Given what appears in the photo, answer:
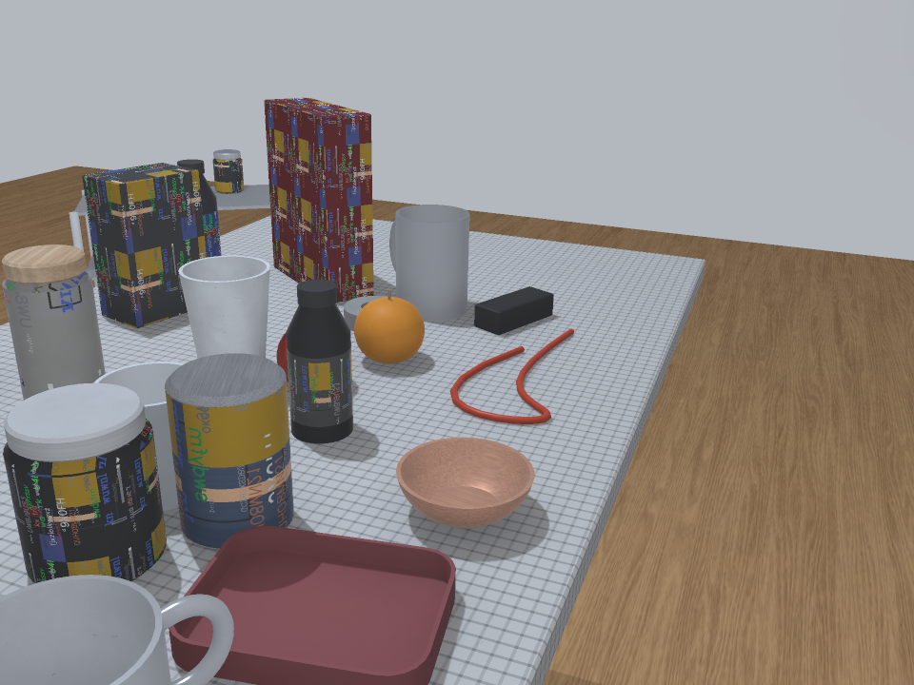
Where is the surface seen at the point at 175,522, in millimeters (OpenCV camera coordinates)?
(-189, 121, 587)

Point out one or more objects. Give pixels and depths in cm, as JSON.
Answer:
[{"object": "bowl", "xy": [465, 480], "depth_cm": 63.3}, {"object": "tray", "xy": [323, 609], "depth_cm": 50.5}]

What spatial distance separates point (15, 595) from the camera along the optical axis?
398 mm

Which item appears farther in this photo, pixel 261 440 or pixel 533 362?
pixel 533 362

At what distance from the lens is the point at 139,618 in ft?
1.34

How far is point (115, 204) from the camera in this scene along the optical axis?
2.834ft

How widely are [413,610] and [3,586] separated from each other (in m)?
0.25

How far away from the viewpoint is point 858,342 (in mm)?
3483

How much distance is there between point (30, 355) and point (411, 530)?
320 millimetres

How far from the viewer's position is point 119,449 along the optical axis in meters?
0.50

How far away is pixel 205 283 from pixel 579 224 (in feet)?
14.96

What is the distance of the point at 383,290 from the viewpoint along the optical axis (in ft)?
3.41

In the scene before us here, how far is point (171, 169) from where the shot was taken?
3.017ft

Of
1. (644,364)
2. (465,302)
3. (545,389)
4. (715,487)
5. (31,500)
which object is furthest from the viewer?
(715,487)

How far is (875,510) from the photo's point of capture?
2.35m

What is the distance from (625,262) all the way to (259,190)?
132.1 centimetres

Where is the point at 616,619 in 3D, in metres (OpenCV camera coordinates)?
(0.351, 0.611, 1.924)

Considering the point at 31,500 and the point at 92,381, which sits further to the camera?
the point at 92,381
